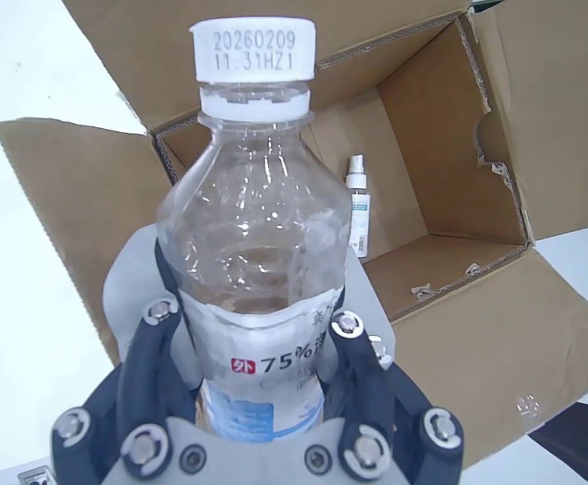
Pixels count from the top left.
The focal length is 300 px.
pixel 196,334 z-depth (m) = 0.09
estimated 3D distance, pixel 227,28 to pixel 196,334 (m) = 0.08
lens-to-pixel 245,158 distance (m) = 0.08
